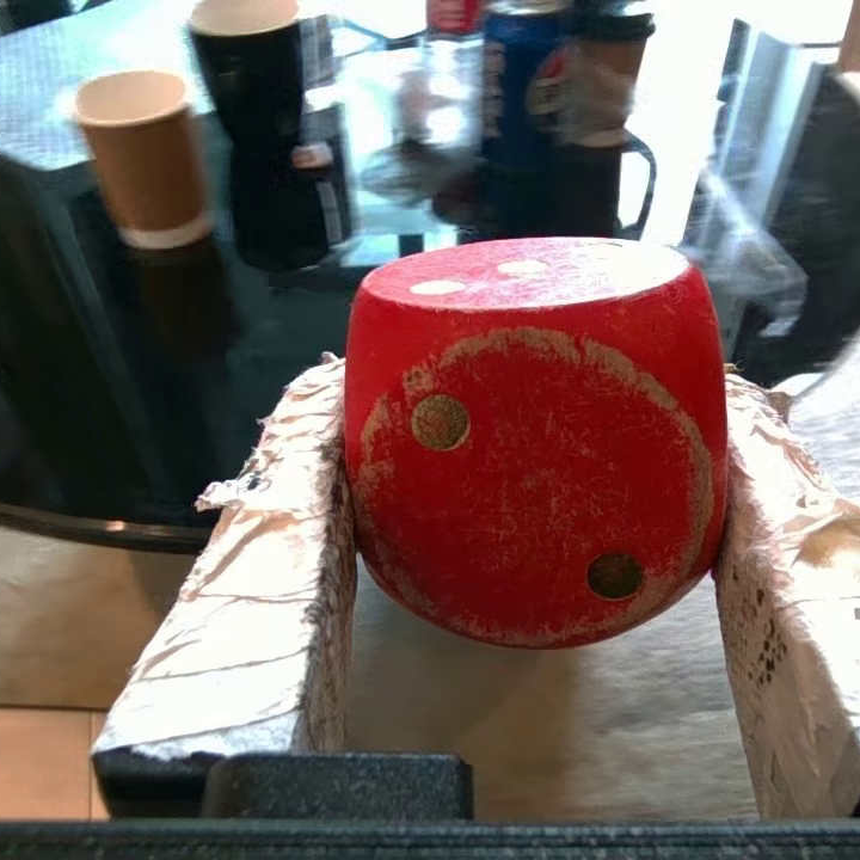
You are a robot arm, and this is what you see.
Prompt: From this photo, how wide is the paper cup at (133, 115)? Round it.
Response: 7 cm

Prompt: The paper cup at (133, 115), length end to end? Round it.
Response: 11 cm

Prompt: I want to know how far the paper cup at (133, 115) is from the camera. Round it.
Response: 45 cm

